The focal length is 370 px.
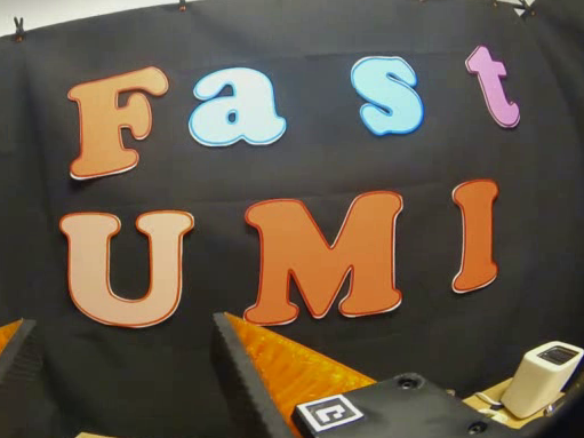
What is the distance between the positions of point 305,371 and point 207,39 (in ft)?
2.938

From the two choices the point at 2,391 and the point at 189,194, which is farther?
the point at 189,194

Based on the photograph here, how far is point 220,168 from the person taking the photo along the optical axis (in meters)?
0.779

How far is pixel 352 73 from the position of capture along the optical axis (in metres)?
0.816

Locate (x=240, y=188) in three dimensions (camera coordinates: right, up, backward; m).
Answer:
(-0.112, 0.076, -0.784)

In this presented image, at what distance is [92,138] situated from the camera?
737mm

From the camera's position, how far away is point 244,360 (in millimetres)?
120

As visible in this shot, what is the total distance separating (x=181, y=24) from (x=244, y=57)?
204mm

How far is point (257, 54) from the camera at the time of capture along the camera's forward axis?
80.2 centimetres

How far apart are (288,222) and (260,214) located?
0.215 ft

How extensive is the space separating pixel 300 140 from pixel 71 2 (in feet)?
5.098

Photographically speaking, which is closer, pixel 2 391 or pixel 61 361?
pixel 2 391

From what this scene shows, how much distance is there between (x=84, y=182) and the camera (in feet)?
2.421

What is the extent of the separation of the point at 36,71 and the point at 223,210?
66.4 centimetres

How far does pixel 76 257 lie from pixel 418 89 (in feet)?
3.085

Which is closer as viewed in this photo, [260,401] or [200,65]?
[260,401]

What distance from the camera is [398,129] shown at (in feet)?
2.681

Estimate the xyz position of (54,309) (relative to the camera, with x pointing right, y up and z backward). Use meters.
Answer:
(-0.536, -0.277, -0.728)

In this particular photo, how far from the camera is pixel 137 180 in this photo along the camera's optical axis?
756 mm

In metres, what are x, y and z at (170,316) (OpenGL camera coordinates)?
(-0.250, -0.254, -0.773)

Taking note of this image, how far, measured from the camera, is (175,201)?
0.768 meters
